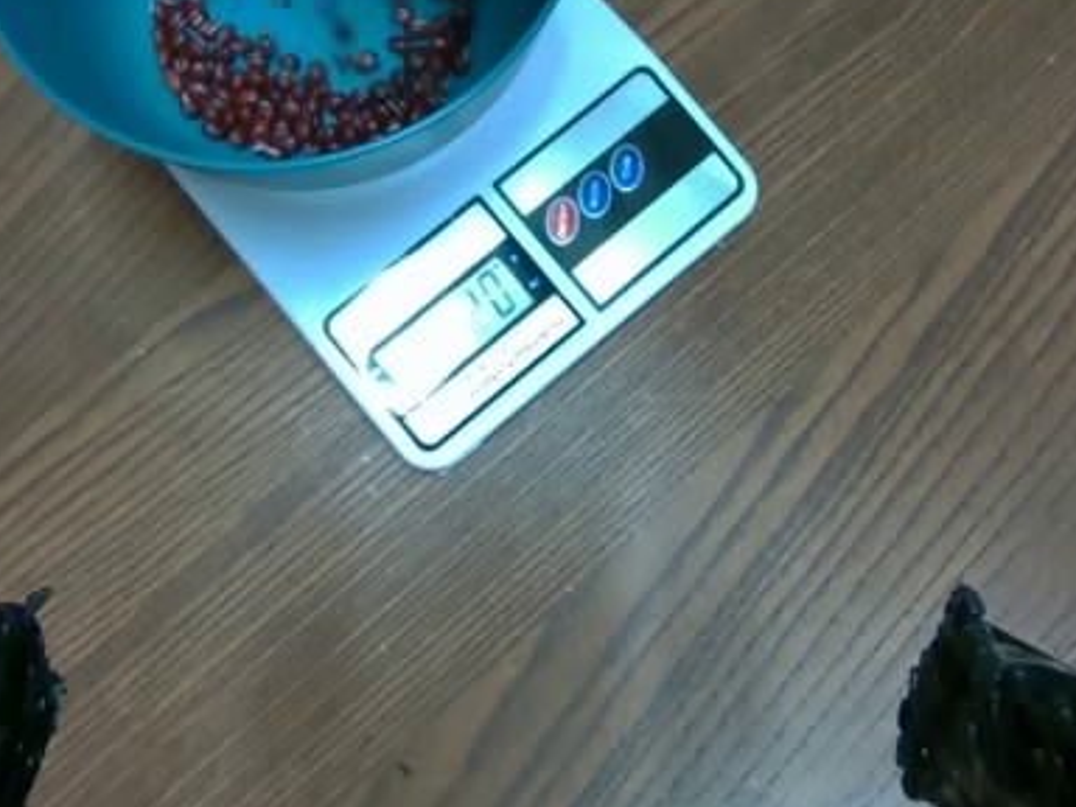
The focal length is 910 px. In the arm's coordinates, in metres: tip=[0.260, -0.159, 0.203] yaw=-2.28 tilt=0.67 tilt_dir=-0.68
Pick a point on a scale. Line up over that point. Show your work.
Scale: at (452, 273)
Where the gripper would land: (505, 571)
Error right in the image ≈ -0.018 m
Error up in the image ≈ 0.096 m
Image right, in the arm's axes = (cos(yaw), sin(yaw)) = (cos(-2.28), sin(-2.28)) = (-0.651, -0.759)
Image up, in the arm's axes = (-sin(yaw), cos(yaw)) = (0.759, -0.651)
Move = error right · image right + error up · image up = -0.018 · (-0.651, -0.759) + 0.096 · (0.759, -0.651) = (0.085, -0.049) m
New position = tip + move = (0.260, -0.159) + (0.085, -0.049) = (0.345, -0.208) m
Distance to move = √(0.085² + (-0.049)²) = 0.098 m
Lined up to begin with (within 0.02 m)? 0.098 ≥ 0.02, so no
